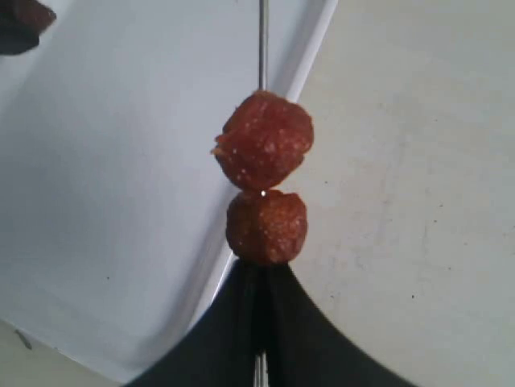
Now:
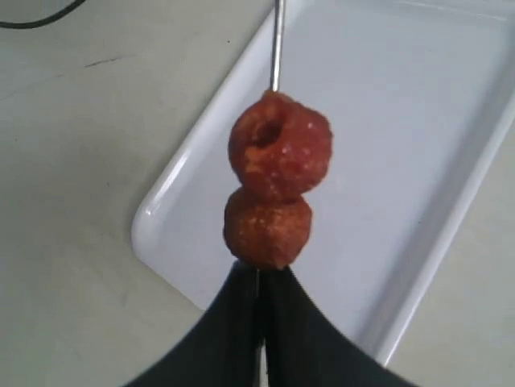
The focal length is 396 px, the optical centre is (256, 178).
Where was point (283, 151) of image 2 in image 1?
moved
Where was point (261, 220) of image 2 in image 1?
moved
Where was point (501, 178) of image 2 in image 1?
hidden
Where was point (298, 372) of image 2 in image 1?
on the gripper
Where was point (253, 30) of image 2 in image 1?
out of view
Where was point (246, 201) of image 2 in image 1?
moved
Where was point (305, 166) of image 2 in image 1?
moved
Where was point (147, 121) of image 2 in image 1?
out of view
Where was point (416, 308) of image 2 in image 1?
[228, 267]
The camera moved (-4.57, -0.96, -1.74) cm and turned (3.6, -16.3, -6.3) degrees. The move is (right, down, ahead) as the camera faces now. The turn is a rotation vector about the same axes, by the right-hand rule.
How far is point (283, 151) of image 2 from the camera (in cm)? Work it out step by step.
Same point in image 1: it moved, so can't triangulate
Depth ≈ 8.9 cm
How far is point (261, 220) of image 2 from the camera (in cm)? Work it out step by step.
Same point in image 1: it moved, so can't triangulate
Depth ≈ 9.8 cm
